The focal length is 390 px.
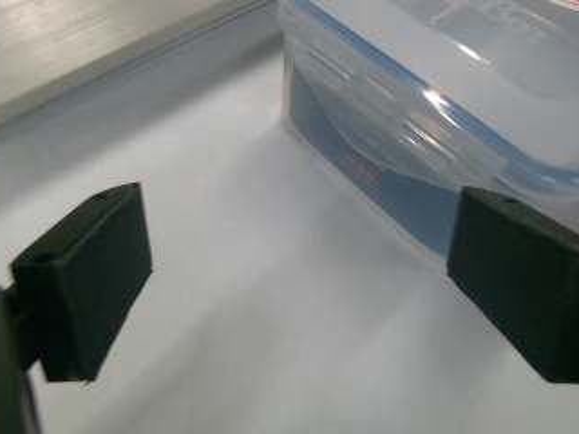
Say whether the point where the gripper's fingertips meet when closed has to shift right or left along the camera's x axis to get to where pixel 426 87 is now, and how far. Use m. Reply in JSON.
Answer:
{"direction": "right", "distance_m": 0.035}

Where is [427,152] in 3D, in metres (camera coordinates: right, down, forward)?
(0.043, -0.020, 0.124)

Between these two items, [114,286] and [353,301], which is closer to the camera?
[114,286]

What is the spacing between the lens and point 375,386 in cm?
13.6

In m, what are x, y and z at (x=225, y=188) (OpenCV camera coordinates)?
(-0.029, -0.012, 0.173)

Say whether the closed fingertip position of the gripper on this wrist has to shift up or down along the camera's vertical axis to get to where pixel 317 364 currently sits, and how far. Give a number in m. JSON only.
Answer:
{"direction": "down", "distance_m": 0.045}

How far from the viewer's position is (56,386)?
126mm

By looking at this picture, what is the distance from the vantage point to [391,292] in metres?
0.155

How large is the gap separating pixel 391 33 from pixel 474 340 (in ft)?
0.373

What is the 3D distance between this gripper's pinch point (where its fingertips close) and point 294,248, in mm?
49

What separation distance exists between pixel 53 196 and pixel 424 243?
159 mm

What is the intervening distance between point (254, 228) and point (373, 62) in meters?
0.079

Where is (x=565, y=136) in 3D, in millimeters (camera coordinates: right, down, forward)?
(78, -23, 114)

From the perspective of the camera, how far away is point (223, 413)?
0.127 meters

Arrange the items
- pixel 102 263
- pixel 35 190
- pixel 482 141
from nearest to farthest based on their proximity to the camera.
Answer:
pixel 102 263, pixel 482 141, pixel 35 190

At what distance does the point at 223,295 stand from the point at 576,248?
0.110m

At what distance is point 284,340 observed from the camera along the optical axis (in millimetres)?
141

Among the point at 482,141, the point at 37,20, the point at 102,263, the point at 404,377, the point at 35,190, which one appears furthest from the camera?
the point at 37,20

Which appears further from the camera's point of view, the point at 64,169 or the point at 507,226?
the point at 64,169

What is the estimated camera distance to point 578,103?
12.3cm

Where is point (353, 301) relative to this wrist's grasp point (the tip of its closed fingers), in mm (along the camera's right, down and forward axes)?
(19, 26, 39)

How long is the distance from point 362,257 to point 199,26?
6.17 inches

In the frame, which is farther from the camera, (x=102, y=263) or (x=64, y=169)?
(x=64, y=169)

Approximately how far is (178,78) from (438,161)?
0.145m

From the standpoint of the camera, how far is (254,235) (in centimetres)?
16.2

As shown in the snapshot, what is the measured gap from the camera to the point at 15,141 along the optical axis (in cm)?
17.5

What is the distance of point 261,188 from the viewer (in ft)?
0.573
